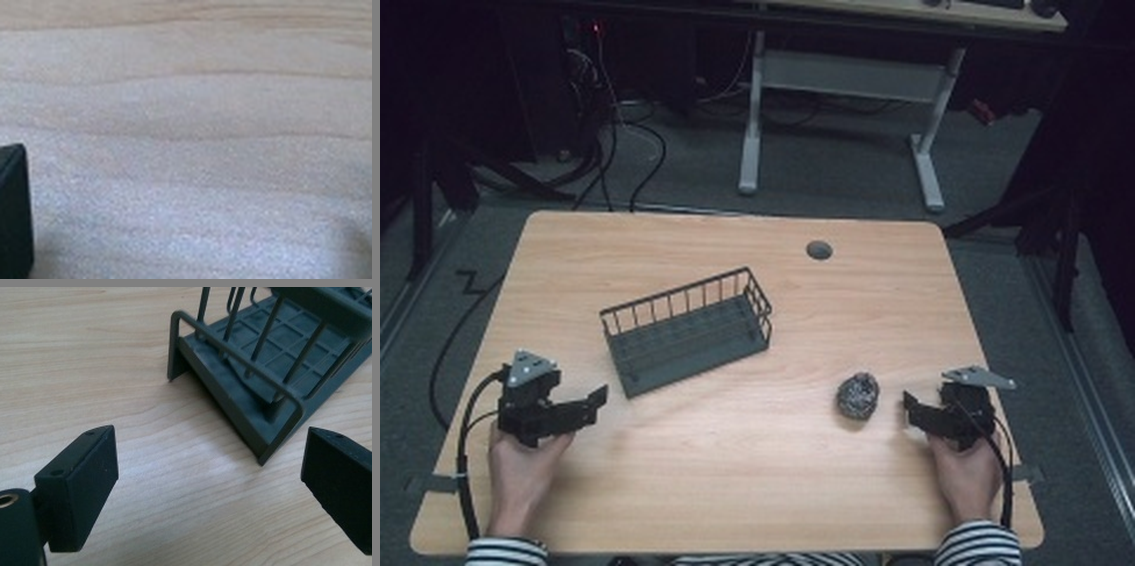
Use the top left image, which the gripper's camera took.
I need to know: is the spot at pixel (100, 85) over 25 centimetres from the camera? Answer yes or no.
No.
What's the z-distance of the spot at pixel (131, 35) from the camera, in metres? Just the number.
0.134
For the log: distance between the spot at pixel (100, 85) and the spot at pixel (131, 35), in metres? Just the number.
0.016
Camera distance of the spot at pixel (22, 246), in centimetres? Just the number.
9.1
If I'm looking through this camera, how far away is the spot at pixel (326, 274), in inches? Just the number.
4.2
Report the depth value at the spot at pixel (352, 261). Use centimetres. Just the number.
10.9
